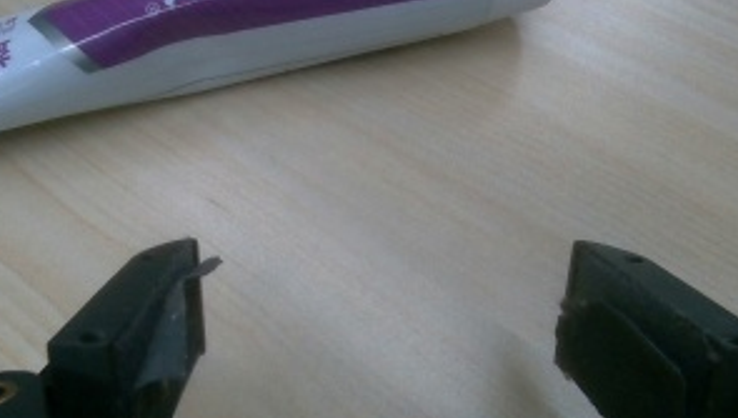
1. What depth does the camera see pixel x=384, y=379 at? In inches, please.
Approximately 4.8in
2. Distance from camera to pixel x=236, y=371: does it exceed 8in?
No
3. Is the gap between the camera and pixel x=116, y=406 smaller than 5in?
Yes
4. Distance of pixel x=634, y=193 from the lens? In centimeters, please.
Approximately 14.7cm
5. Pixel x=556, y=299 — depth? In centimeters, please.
Approximately 13.2cm
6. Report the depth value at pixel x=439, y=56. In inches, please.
Approximately 6.6in
